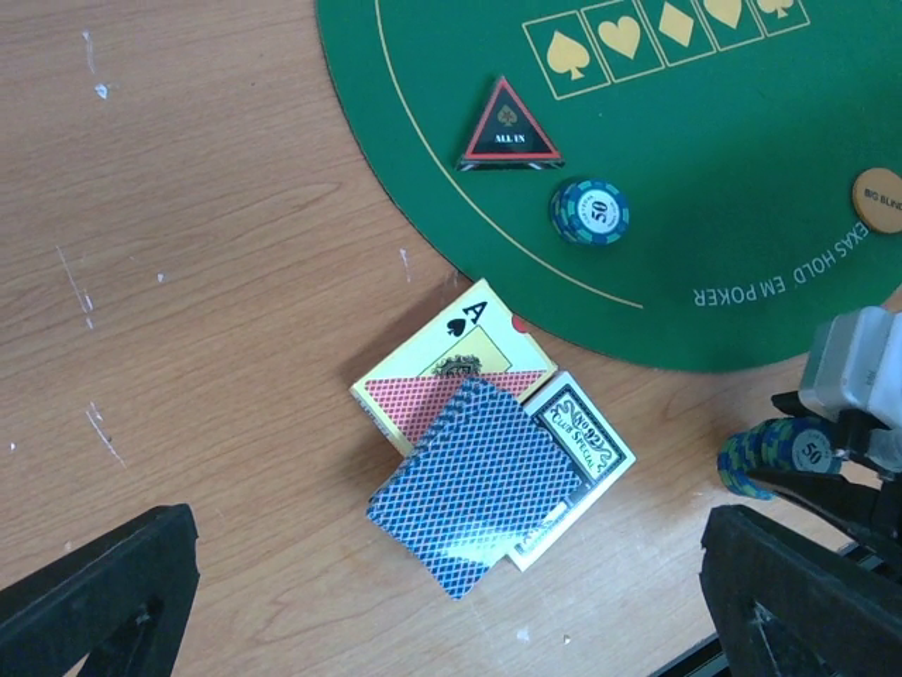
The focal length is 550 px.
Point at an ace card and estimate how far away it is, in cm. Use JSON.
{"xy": [474, 339], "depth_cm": 29.5}
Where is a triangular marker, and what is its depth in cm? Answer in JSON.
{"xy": [509, 140], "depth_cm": 32.7}
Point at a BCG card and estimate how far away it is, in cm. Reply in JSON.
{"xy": [561, 408], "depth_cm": 30.2}
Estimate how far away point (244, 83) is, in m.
0.311
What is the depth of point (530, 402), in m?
0.300
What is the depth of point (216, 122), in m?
0.304
